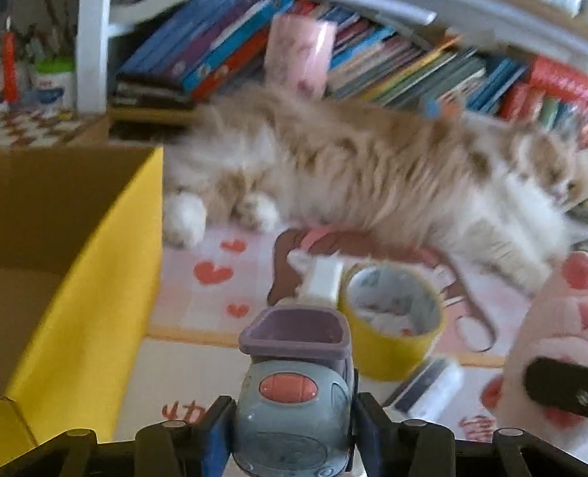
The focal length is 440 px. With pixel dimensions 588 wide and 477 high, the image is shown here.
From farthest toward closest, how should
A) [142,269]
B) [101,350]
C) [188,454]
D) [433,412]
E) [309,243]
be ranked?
1. [309,243]
2. [142,269]
3. [433,412]
4. [101,350]
5. [188,454]

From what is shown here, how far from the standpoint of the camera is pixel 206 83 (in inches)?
24.74

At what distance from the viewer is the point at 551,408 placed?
0.456 feet

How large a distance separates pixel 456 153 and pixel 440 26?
0.288 meters

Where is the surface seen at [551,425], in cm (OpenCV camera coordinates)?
(10.4, 7.1, 14.2)

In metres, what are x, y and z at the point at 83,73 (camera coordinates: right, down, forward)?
(-0.292, -0.242, 0.538)

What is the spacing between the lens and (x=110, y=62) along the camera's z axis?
1.841 feet

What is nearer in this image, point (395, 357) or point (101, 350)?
point (101, 350)

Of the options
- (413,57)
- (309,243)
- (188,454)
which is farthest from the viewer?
(413,57)

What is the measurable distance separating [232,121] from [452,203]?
0.787 feet

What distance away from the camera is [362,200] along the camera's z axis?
1.415 ft

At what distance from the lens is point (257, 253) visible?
393 mm

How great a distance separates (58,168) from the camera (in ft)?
0.890

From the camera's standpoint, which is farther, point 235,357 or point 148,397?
point 235,357

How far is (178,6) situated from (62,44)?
0.875ft

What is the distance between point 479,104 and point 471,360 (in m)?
0.470

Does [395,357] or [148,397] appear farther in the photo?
[395,357]

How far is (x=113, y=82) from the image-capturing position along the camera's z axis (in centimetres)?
59.0

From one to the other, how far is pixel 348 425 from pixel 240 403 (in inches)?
1.25

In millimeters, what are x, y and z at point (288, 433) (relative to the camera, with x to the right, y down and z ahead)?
(-1, 52, 109)

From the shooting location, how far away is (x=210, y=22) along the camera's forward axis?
23.14 inches

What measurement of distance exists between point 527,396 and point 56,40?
0.864 m

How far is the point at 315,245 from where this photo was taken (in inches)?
16.60
